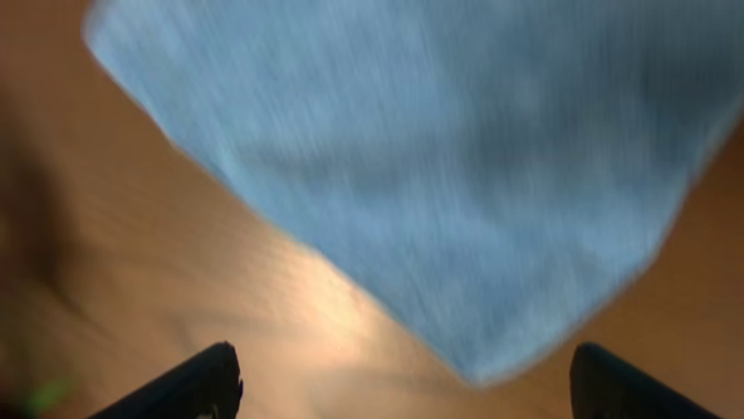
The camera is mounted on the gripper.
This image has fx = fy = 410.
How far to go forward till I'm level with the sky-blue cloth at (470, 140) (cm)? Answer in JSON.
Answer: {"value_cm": 12.8}
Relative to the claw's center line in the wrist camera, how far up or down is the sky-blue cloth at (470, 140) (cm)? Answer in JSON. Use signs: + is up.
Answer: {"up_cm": 2.6}
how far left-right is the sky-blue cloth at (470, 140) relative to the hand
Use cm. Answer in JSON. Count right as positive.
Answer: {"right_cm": 3.5}
